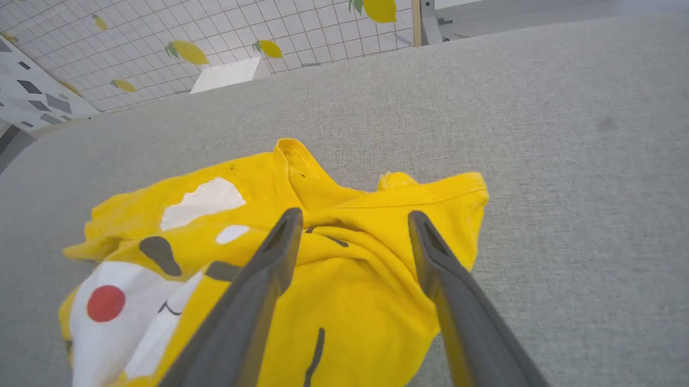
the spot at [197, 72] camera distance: 87.6 centimetres
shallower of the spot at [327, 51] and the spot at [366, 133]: the spot at [366, 133]
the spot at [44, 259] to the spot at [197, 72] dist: 80.0 centimetres
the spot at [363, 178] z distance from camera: 20.2 centimetres
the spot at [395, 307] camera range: 12.5 centimetres
